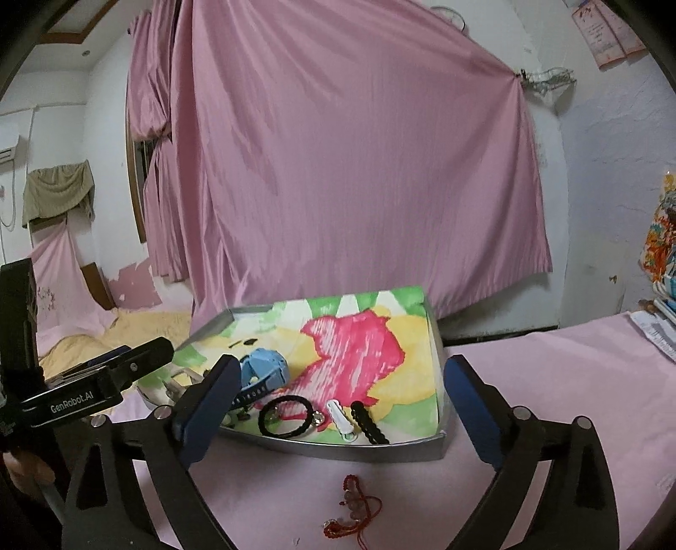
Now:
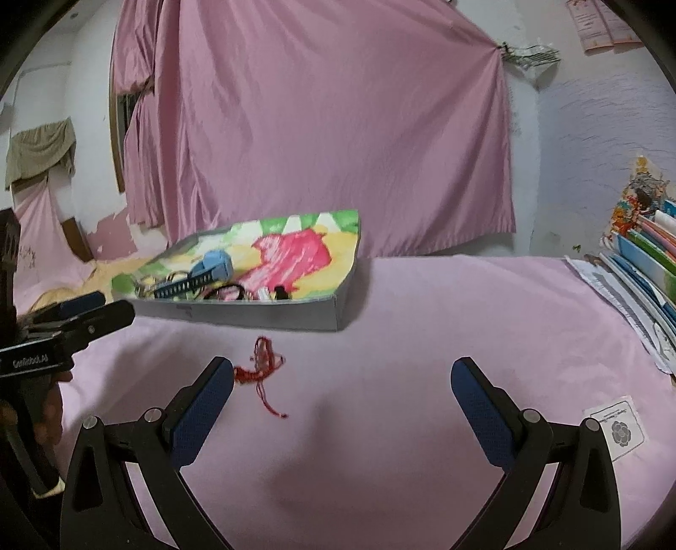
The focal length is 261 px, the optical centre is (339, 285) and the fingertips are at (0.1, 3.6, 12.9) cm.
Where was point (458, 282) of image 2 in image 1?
[547, 372]
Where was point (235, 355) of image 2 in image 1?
[322, 502]
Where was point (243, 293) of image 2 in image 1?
[311, 413]
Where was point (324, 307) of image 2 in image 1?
[430, 445]
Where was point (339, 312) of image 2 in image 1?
[443, 443]
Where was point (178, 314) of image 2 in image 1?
[232, 440]
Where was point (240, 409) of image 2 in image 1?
out of view
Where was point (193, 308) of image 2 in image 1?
[253, 442]
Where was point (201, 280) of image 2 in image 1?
[253, 393]
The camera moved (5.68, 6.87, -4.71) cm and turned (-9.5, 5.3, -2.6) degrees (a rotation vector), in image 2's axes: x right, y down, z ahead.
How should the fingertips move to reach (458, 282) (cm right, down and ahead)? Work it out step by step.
In image 1: (547, 372)
Lens distortion: too large to triangulate
Depth by eye ≈ 28.0 cm
Right of the camera ≈ 13.8 cm
Down from the camera ≈ -0.4 cm
Offset = (right, down, depth) − fingertips = (13.8, -0.4, 28.0) − (0.1, 3.6, 12.9) = (13.7, -4.0, 15.1) cm
Between the fingers? no
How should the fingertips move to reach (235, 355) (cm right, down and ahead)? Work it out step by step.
In image 1: (322, 502)
Lens distortion: too large to triangulate
Depth by eye ≈ 21.3 cm
Right of the camera ≈ -9.2 cm
Down from the camera ≈ 6.2 cm
Offset = (right, down, depth) − fingertips = (-9.2, 6.2, 21.3) − (0.1, 3.6, 12.9) = (-9.3, 2.6, 8.4) cm
Between the fingers? no
